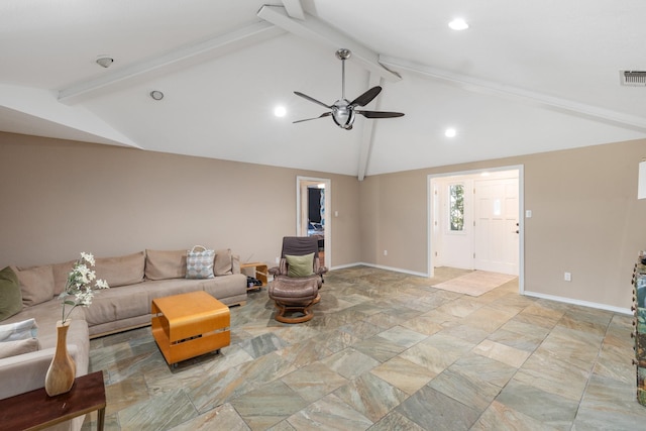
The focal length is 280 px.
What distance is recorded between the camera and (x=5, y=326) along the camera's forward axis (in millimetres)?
1639

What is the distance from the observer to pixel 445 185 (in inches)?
279

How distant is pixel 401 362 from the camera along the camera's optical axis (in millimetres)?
2645

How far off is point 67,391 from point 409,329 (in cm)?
306

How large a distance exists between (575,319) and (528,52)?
3299 mm

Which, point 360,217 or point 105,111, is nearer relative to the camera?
point 105,111

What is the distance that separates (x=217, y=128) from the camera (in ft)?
14.2

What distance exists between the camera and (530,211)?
458cm

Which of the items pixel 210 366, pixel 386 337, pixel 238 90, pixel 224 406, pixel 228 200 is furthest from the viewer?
pixel 228 200

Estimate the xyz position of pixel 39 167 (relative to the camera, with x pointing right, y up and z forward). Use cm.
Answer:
(-352, 60, 352)

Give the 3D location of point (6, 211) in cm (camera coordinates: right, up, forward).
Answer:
(-375, 5, 336)

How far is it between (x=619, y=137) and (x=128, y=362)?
635cm

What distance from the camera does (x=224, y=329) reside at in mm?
2785

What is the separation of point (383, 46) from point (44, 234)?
473 cm

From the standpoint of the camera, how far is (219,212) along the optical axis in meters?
5.02

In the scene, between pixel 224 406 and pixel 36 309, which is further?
pixel 36 309

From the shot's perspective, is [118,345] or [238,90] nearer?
[118,345]

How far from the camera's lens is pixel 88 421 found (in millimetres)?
1940

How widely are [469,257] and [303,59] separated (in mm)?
5701

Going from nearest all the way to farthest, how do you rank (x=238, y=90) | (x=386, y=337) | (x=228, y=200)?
(x=386, y=337) < (x=238, y=90) < (x=228, y=200)

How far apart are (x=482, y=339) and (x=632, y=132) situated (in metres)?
3.34

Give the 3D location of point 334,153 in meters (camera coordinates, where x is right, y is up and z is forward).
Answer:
(0.25, 1.31, 6.02)

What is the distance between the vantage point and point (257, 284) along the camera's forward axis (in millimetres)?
4984
